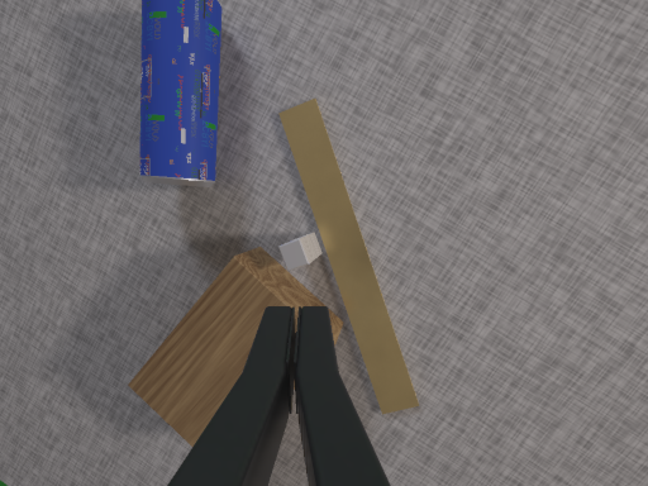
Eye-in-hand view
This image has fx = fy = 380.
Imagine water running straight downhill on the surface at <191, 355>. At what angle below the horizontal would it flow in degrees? approximately 0°
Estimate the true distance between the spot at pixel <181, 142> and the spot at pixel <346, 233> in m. approximately 0.134 meters
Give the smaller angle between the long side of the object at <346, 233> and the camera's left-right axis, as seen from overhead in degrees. approximately 71°
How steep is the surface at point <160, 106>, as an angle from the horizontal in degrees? approximately 1°
